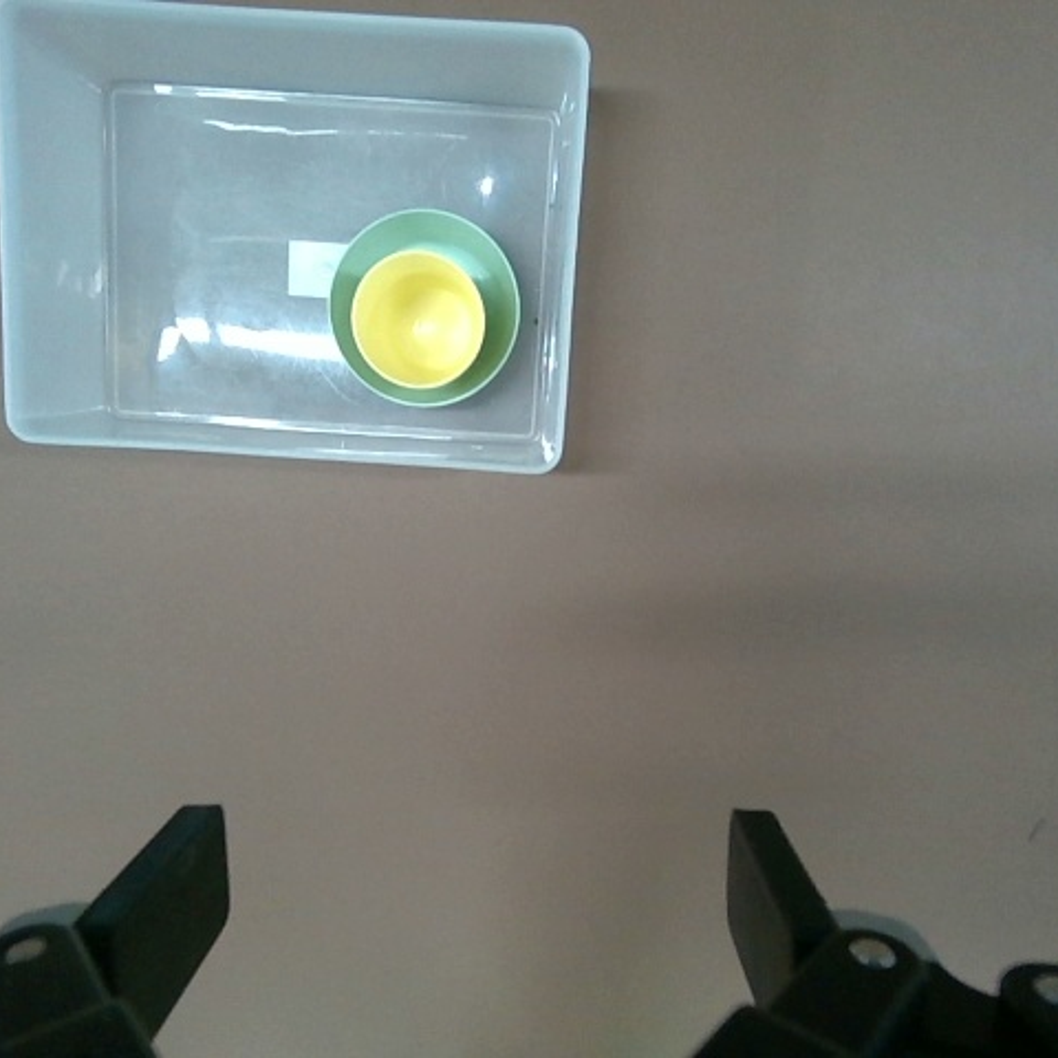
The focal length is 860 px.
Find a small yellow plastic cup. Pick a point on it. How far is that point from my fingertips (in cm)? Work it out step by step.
Where the fingertips would meet: at (477, 861), depth ≈ 16.4 cm
Small yellow plastic cup: at (419, 309), depth ≈ 51.2 cm
Ahead = object depth − fingertip depth = 51.2 − 16.4 = 34.8 cm
Right of the fingertips ≈ -5.7 cm
Down from the fingertips ≈ -19.9 cm
Total distance = √(ahead² + right² + down²) = √(34.8² + (-5.7)² + (-19.9)²) = 40.5 cm
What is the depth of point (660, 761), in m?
0.629
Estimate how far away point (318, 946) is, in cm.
65.3
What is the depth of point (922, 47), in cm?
55.2
